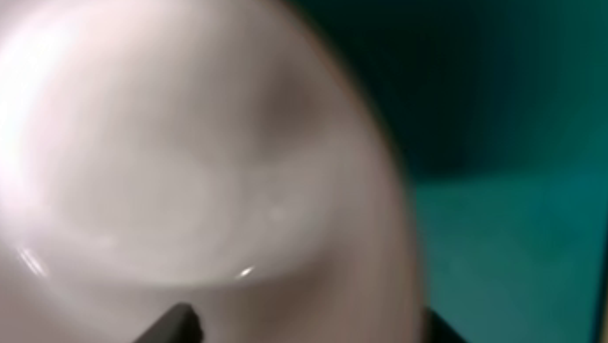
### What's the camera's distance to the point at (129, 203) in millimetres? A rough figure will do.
It's roughly 134 mm from the lens.

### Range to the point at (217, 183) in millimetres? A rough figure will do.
I'd say 129 mm.

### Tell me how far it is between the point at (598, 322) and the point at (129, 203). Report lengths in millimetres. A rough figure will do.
Around 109 mm.

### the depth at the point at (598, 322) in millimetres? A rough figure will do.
The camera is 129 mm from the point at (598, 322).

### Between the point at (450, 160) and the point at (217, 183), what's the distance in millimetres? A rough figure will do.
That's roughly 51 mm.

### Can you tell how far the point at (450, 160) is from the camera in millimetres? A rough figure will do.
Its depth is about 122 mm.

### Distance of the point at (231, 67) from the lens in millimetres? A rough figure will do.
118 mm, roughly.

